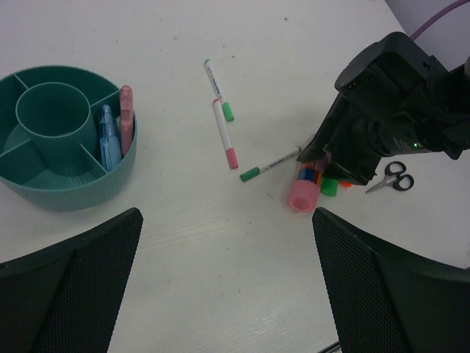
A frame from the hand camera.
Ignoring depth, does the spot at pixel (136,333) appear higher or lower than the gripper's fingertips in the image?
Lower
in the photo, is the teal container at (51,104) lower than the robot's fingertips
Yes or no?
No
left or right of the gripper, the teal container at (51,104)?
Left
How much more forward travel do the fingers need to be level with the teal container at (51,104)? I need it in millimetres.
About 174mm
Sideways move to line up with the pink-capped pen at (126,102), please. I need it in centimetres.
Left: 10.6cm
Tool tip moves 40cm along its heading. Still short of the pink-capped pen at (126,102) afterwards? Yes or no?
No
